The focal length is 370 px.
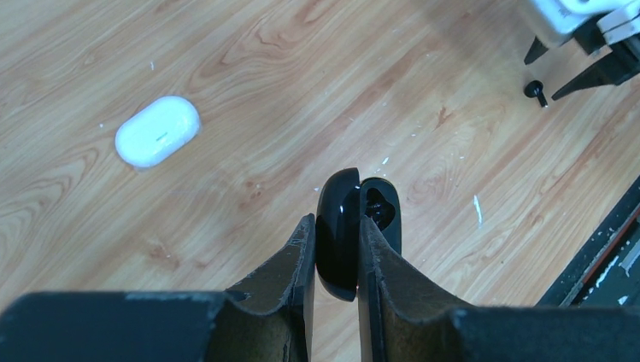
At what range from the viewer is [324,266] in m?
0.138

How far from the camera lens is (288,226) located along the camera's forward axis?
32.7cm

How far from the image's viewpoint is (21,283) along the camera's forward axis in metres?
0.295

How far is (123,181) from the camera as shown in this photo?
31.1cm

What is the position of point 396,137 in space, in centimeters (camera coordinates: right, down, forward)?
(7.4, -4.2, 34.8)

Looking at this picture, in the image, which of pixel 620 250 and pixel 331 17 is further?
pixel 620 250

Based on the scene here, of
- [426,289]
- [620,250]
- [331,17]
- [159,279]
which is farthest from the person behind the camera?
[620,250]

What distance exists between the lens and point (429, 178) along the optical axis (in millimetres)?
350

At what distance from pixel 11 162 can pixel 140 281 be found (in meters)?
0.135

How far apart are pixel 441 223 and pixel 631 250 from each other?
0.229 metres

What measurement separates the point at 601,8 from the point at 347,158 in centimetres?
21.0

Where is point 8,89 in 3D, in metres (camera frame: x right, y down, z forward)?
(-0.244, -0.072, 0.303)

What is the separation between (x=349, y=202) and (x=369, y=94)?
229 millimetres

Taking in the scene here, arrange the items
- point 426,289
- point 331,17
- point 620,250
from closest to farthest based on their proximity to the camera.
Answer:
point 426,289 < point 331,17 < point 620,250

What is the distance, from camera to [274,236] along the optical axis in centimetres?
32.5

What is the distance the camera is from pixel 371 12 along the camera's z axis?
354 millimetres

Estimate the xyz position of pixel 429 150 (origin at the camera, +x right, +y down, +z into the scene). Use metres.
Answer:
(0.106, -0.029, 0.352)

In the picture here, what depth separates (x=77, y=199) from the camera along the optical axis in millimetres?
305

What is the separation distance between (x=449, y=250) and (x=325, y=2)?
263 millimetres

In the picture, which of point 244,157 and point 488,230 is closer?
point 244,157

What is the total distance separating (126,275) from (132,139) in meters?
0.110

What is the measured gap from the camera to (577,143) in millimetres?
378

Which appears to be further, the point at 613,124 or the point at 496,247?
the point at 613,124
